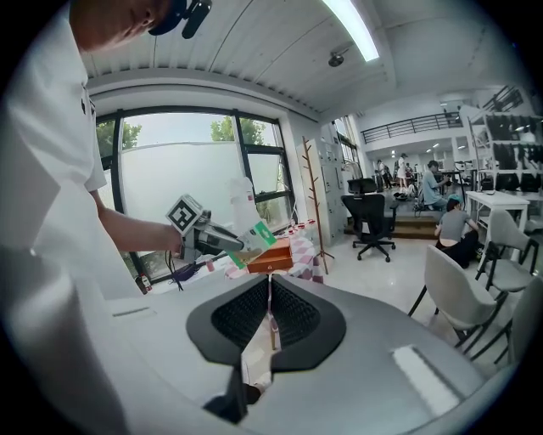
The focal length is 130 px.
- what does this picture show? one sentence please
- a fisheye view of a bright indoor workspace, with a person in a white shirt holding a gripper-like device with a black and white marker on it, and chairs and other people in the background.
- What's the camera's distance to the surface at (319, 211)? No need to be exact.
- 2.1 m
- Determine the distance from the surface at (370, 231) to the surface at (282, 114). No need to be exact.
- 2.5 m
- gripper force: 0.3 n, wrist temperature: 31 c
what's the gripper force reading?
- 0.3 n
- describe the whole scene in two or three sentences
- a person in a white top stands on the left by large windows, holding a handheld device over a table with a checkered cloth. to the right, the room opens up with pale chairs, a black office chair, a wooden coat stand and shelves. a few people are sitting or standing further back.
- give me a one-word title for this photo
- workspace
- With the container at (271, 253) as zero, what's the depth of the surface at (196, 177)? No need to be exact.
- 0.7 m
